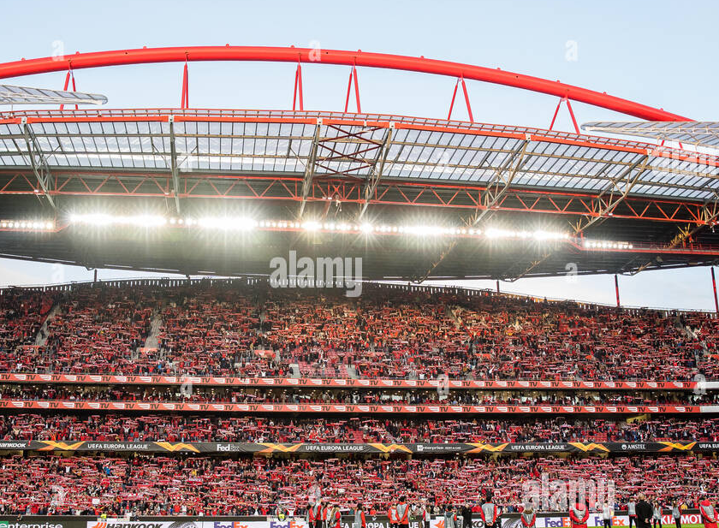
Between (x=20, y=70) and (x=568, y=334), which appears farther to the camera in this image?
(x=568, y=334)

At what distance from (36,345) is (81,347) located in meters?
3.20

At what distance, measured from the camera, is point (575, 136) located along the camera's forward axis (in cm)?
3483

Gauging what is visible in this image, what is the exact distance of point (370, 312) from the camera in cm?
5096

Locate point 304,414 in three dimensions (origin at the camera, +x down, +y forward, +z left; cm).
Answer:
(1041, 4427, 382)

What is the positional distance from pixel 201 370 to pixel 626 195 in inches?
1142

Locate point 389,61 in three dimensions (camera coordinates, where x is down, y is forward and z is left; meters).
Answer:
(-12.29, 41.03, -1.78)

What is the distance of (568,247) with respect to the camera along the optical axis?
47419mm

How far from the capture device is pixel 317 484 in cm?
3822

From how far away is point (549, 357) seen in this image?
161 feet

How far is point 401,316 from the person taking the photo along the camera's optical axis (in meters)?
51.4

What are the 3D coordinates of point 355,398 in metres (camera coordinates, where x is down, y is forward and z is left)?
(9.25, 44.34, 0.28)

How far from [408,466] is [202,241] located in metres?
20.9

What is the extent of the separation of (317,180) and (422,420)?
18464 mm

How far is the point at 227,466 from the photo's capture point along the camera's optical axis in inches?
1543

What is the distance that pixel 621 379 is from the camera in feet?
156

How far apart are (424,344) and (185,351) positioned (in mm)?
17513

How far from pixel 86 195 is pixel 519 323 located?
110 ft

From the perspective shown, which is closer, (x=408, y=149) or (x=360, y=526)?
(x=360, y=526)

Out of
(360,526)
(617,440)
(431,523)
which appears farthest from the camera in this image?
(617,440)

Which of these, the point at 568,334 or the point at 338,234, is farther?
the point at 568,334

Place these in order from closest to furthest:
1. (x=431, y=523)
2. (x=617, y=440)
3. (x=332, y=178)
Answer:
(x=431, y=523) → (x=332, y=178) → (x=617, y=440)

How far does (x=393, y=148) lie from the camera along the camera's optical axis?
3575cm
